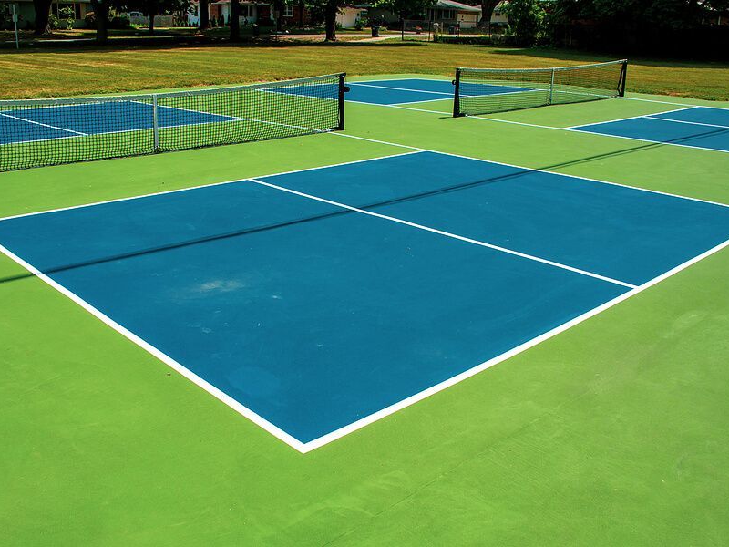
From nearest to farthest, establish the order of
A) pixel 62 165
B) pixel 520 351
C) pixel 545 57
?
1. pixel 520 351
2. pixel 62 165
3. pixel 545 57

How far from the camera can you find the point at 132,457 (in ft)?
17.8

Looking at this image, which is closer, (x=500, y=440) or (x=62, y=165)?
(x=500, y=440)

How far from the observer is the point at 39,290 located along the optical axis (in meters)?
8.64

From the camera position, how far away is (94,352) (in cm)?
713

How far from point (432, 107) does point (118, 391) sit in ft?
63.0

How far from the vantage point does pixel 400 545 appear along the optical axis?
4.55 metres

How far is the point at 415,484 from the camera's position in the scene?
17.0ft

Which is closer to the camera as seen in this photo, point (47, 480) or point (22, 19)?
point (47, 480)

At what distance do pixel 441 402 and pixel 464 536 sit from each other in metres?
1.74

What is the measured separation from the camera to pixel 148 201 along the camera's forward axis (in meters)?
12.4

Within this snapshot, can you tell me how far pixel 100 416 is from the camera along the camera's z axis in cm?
600

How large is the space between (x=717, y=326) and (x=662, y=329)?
0.64 metres

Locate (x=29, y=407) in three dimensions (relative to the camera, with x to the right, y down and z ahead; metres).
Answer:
(-2.71, 1.08, 6.12)

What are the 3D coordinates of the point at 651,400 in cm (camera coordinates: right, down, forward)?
(246, 109, 638)

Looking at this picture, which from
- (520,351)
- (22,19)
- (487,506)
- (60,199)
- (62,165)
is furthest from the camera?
(22,19)

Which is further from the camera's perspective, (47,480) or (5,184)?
(5,184)

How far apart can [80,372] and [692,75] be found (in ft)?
123

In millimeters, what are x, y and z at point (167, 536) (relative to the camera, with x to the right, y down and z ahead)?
(-1203, 1605, 4599)

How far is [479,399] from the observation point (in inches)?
250

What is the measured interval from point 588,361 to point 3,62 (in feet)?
119

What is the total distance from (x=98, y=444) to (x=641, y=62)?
4607cm

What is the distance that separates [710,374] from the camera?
22.6 ft
